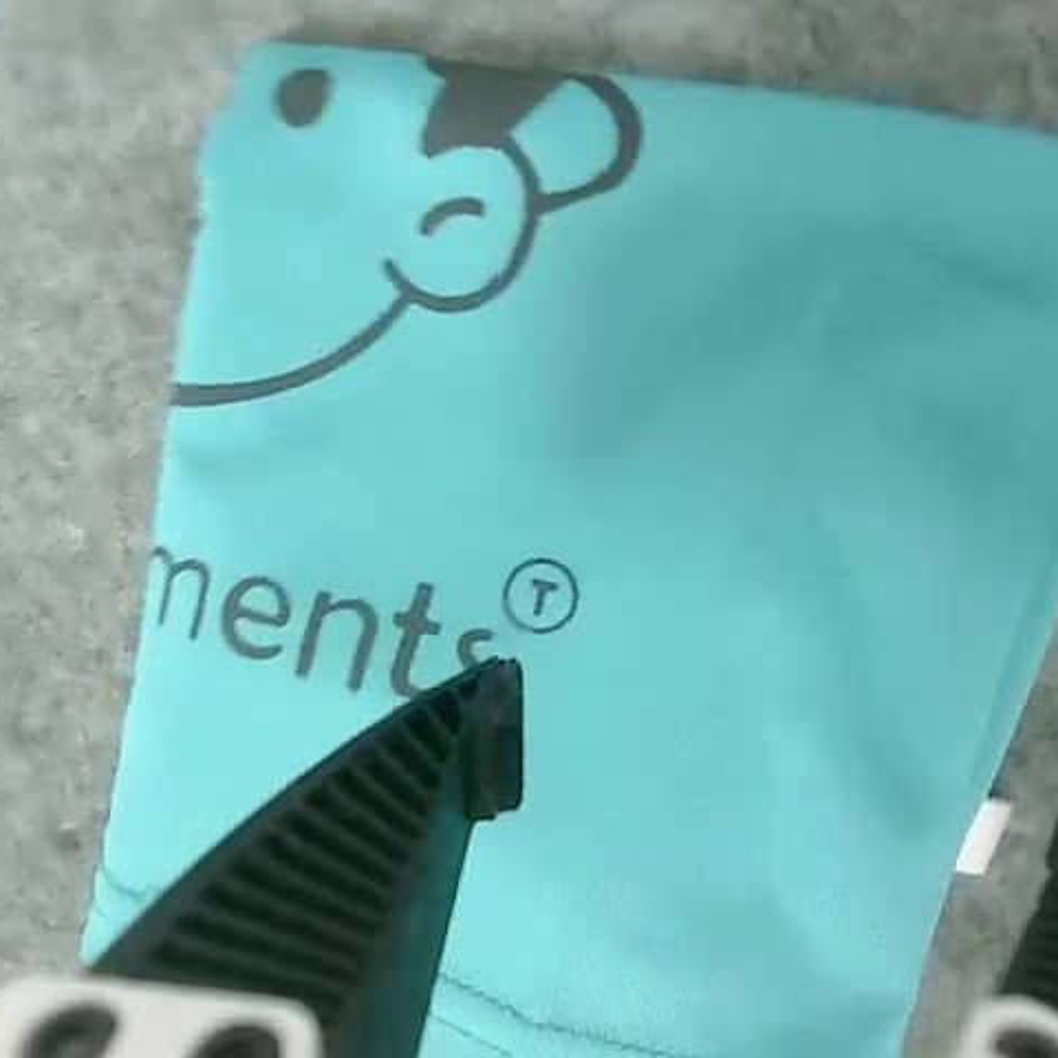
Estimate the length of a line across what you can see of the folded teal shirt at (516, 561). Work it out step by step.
Real size ≈ 15.8 cm
Edge pixels: (156, 507), (1046, 641)
Size in the image = √((1046 − 156)² + (641 − 507)²) = 900 px
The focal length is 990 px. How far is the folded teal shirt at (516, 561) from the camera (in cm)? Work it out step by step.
Depth = focal length × real size / size in the image = 990 × 15.8 / 900 = 17.4 cm
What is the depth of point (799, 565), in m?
0.165
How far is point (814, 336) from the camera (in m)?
0.160
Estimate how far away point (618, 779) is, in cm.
17.5
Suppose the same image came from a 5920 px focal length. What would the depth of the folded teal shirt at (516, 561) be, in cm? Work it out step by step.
Depth = focal length × real size / size in the image = 5920 × 15.8 / 900 = 103.9 cm
